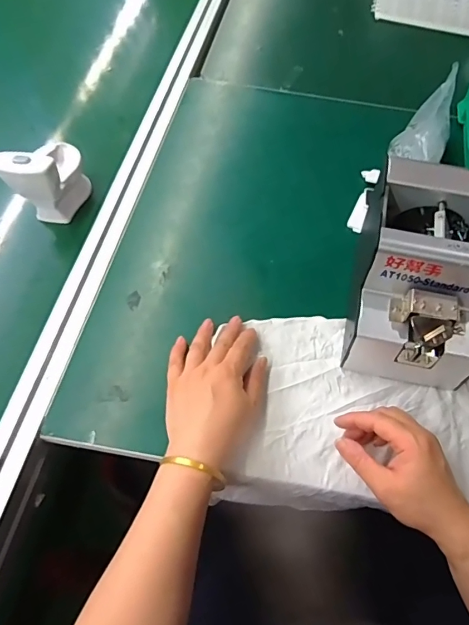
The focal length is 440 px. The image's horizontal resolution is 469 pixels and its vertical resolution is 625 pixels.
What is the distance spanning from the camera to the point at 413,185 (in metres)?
0.42

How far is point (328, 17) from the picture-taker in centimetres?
81.6

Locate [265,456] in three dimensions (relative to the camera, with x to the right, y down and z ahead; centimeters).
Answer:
(3.3, 14.2, 42.6)

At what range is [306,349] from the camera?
0.49 meters

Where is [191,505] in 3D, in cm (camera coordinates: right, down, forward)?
(-3.5, 16.4, 37.1)

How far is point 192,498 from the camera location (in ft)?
1.23

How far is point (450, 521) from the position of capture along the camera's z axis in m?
0.35

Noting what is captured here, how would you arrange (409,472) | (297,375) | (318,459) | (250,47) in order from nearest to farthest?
(409,472) < (318,459) < (297,375) < (250,47)

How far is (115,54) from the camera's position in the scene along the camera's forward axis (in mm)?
2118

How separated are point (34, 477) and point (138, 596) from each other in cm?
18.4

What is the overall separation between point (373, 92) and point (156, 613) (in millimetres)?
820

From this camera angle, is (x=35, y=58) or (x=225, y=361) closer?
(x=225, y=361)

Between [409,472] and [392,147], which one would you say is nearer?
[409,472]

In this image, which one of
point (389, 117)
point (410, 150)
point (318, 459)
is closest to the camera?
point (318, 459)

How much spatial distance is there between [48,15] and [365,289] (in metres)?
2.05

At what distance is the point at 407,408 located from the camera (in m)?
0.45

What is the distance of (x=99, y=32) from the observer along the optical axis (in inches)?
80.82

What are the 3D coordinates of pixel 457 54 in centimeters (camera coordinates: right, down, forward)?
(39.8, -45.5, 77.5)

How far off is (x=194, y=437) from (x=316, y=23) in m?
0.79

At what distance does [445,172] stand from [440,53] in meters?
0.51

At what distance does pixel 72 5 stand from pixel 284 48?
61.11 inches

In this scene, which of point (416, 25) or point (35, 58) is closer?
point (416, 25)

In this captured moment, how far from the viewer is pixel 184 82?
0.74 metres
